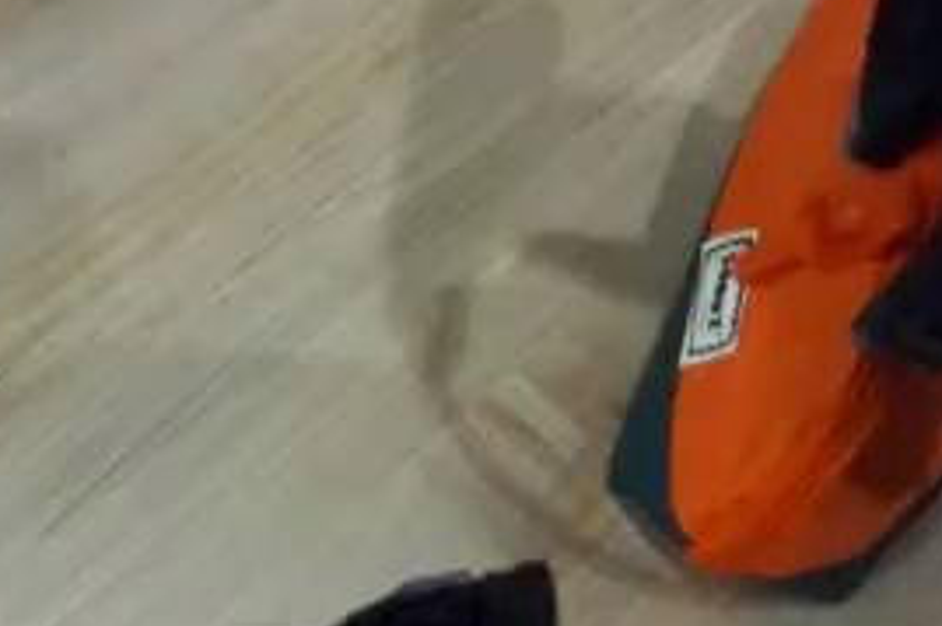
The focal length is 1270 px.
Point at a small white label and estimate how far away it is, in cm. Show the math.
Pixel: (716, 313)
Endpoints: (707, 362), (730, 235)
Span in pixels = √((730 − 707)² + (362 − 235)²) = 129 px
True span ≈ 3.6 cm
Depth = focal length × true span / span in pixels = 1270 × 3.6 / 129 = 35.4 cm
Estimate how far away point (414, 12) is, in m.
0.395
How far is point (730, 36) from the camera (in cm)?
41.0
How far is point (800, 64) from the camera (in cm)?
35.2
